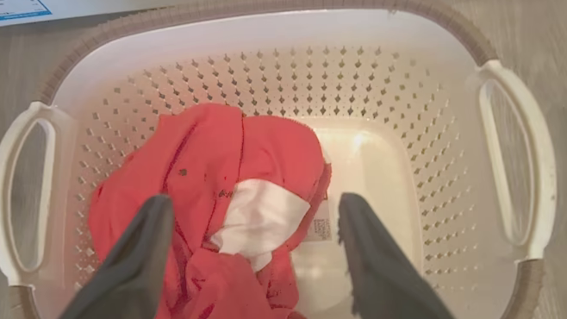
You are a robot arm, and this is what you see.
how far is it the cream basket at pixel (271, 75) to the spot at (558, 169)
26.6 cm
Work out how far the red clothes at pixel (203, 186) is from the camera's viewpoint.
29.1 cm
distance from camera to the spot at (9, 120)?
43.4 cm
Can you tell if the spot at (389, 150) is closer to the camera than the cream basket at pixel (271, 75)? True or false?
False
Any idea how far the spot at (227, 65) is from the red clothes at pixel (203, 186)?
9.3 cm
Which of the spot at (420, 54) or the spot at (558, 169) is the shorter distance from the camera?
The spot at (420, 54)
In this picture, how far from the camera is the spot at (227, 65)?
31.8 cm
Distance of the spot at (443, 103) from the lens?
29.5 cm
